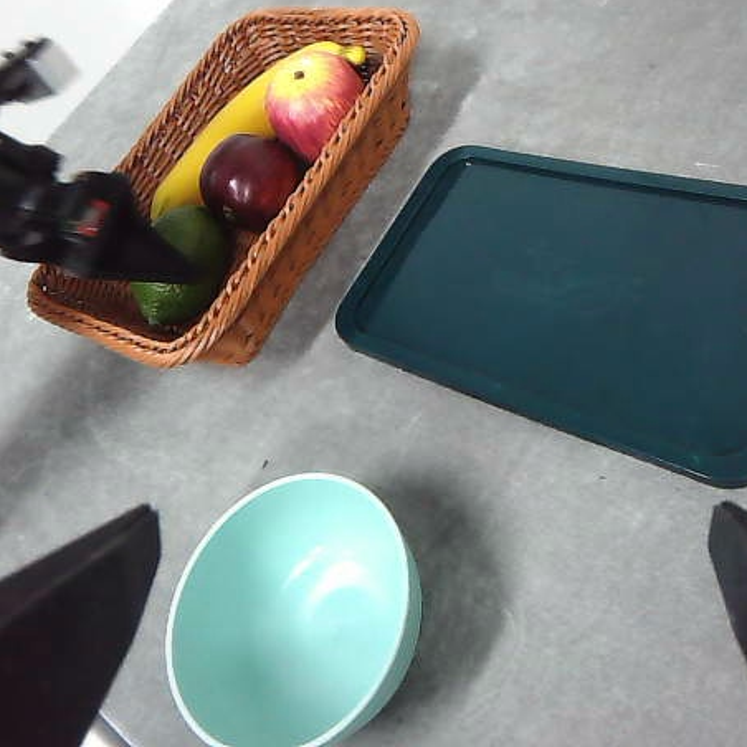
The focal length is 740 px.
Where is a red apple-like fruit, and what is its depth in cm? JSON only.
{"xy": [313, 98], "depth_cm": 48.7}
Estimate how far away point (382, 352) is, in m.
0.442
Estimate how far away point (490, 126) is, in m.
0.515
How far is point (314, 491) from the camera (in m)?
0.364
